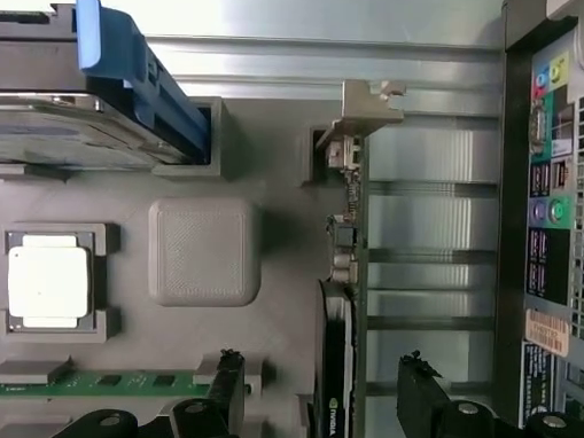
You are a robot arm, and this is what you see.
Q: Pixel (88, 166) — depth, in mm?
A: 235 mm
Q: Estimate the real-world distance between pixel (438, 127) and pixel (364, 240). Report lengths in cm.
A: 11.6 cm
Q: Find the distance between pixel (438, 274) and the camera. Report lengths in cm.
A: 26.5 cm
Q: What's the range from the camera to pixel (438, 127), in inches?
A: 10.4 in
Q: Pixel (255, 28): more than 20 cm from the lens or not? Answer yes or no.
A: yes
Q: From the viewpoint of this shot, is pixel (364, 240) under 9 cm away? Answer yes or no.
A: no
